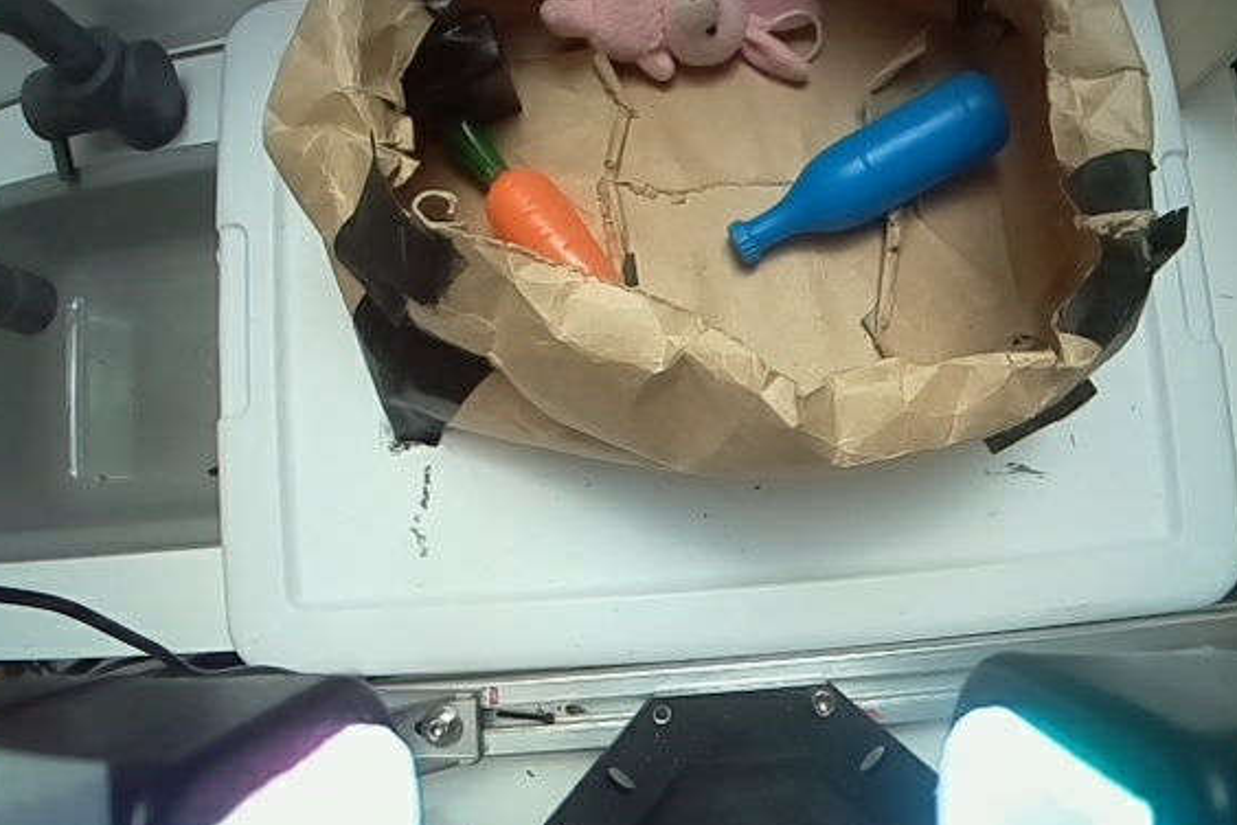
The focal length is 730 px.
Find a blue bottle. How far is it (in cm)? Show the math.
Location: (876, 167)
Edges: (734, 251), (1002, 100)
Span in the image = √((1002 − 734)² + (251 − 100)²) = 308 px
Physical span ≈ 10.9 cm
Distance from the camera = focal length × physical span ÷ span in the image = 730 × 10.9 ÷ 308 = 25.8 cm
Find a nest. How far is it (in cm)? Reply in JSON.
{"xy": [711, 378], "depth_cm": 17.0}
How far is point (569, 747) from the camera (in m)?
0.277
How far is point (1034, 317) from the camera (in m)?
0.266
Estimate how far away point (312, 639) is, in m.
0.282
